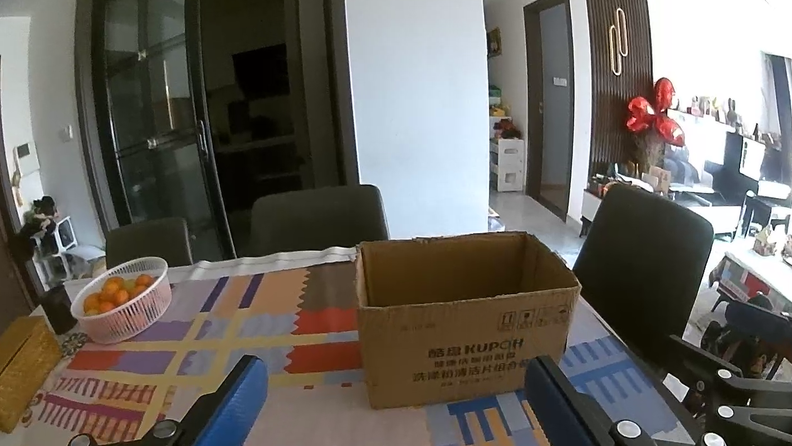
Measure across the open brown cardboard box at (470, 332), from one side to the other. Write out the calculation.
True size ≈ 20.3 cm
Edge pixels: (464, 235), (475, 397)
Size in pixels = sqrt((475 - 464)^2 + (397 - 235)^2) = 162 px
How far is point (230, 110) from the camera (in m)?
2.65
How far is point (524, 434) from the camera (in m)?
0.33
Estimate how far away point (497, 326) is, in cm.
32.4
